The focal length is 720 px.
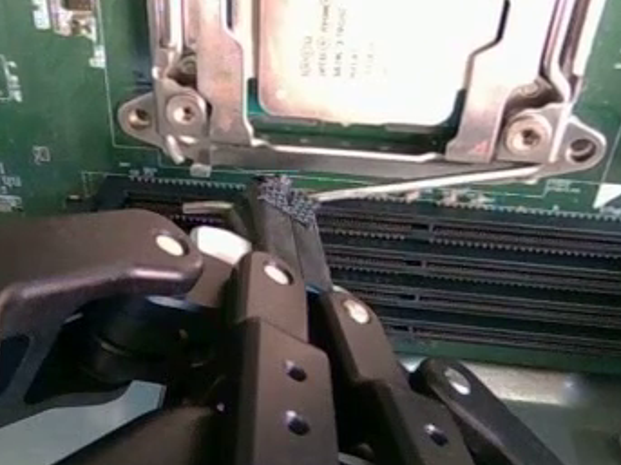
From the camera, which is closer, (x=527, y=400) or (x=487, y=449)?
(x=487, y=449)

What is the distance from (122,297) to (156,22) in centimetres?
6.3

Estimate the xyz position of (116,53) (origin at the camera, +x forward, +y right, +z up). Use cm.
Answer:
(15.1, -4.2, 3.8)

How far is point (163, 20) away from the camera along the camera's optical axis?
0.14 metres

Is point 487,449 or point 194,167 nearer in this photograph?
point 487,449

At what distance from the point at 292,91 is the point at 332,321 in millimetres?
49

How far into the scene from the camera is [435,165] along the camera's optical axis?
0.517 feet

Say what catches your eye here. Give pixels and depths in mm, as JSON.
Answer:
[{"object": "thin silvery locking lever", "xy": [435, 176], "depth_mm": 160}, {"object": "cpu cover", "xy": [181, 18], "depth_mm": 140}]

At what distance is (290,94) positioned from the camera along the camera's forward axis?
14.5 cm

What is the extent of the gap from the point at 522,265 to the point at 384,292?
0.03 meters

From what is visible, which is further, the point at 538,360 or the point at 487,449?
the point at 538,360

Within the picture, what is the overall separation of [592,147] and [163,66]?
89mm

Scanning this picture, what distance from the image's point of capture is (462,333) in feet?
0.61

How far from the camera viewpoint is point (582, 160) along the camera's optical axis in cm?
15.7

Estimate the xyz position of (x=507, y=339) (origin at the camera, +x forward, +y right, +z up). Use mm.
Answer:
(186, 49, -27)

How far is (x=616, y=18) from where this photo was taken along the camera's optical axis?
0.14 metres

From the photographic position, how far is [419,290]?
178 mm

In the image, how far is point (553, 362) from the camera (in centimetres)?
19.0
